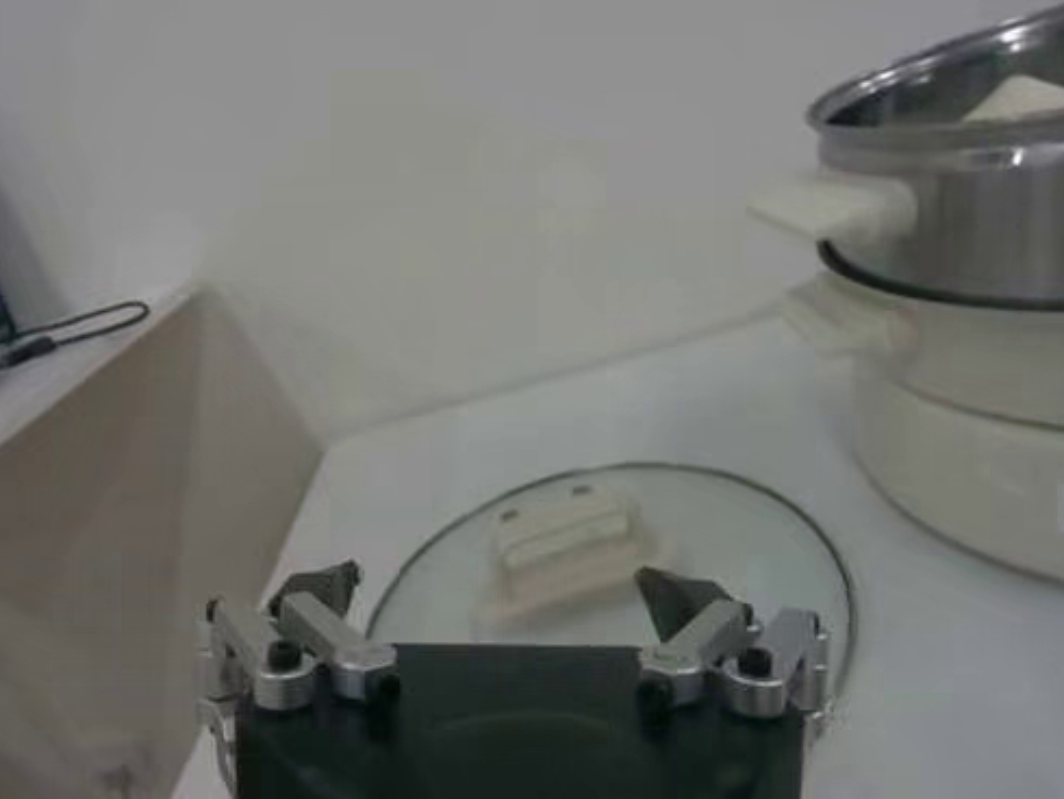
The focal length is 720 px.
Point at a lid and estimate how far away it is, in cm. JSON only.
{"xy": [520, 578], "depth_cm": 40.3}
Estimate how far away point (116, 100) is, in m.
0.63
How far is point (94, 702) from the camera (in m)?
0.93
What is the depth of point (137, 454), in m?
0.78
